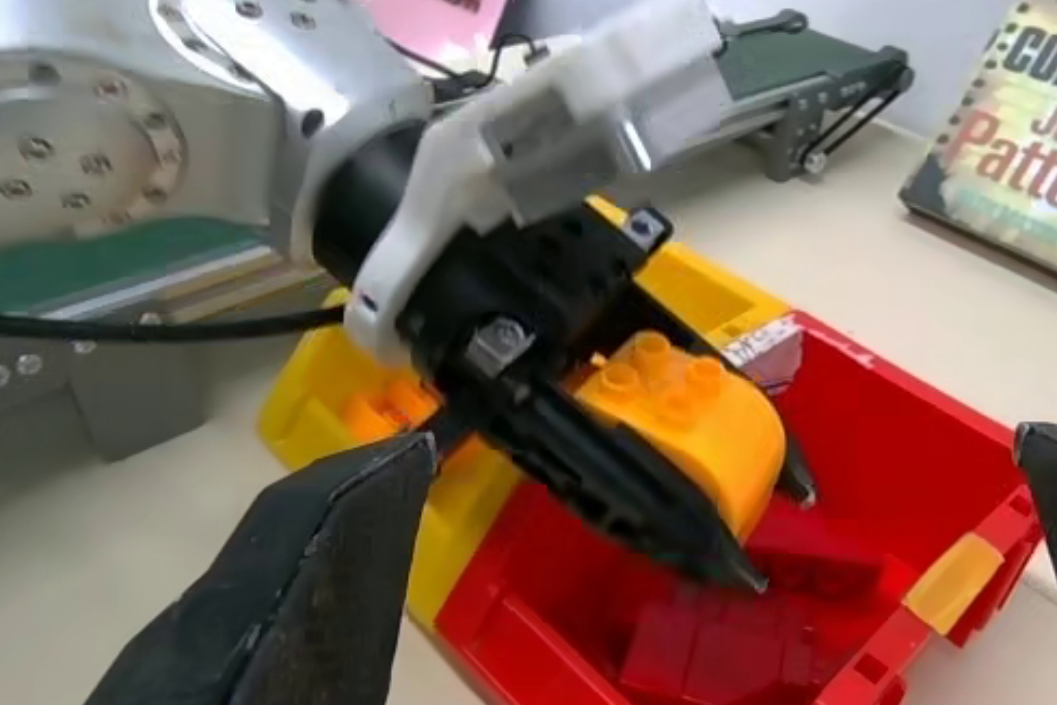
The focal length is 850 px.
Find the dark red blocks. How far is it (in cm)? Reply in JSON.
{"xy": [729, 652], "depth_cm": 25.6}
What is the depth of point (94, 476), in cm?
33.2
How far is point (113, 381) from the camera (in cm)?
32.0
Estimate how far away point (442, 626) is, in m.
0.26
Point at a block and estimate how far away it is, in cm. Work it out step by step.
Location: (681, 429)
Edges: (616, 350), (774, 484)
Apparent size = sqrt((774 - 616)^2 + (484 - 350)^2) = 207 px
Physical size ≈ 5.0 cm
Distance from the camera = focal length * physical size / apparent size = 850 * 5.0 / 207 = 20.5 cm
